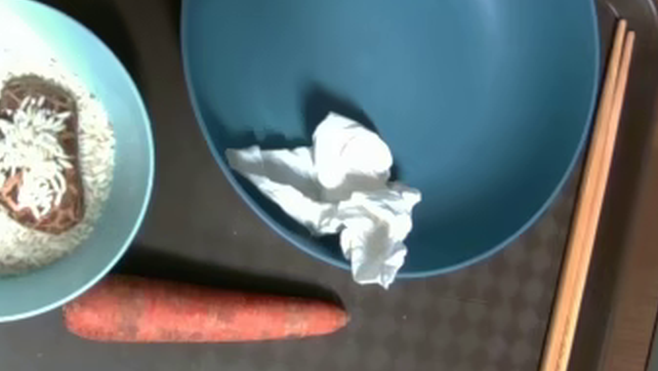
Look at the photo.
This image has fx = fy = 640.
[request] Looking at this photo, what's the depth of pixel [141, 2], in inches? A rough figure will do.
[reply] It's 11in away.
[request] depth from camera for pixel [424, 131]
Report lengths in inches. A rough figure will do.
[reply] It's roughly 13in from the lens.
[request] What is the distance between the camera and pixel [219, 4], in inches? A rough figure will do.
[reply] Looks like 11in.
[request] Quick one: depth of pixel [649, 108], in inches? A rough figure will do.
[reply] Looks like 15in.
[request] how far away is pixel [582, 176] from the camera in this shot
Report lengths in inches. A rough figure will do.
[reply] 15in.
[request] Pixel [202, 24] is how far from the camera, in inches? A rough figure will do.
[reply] 10in or so.
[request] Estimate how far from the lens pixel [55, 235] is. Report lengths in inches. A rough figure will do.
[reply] 10in, roughly.
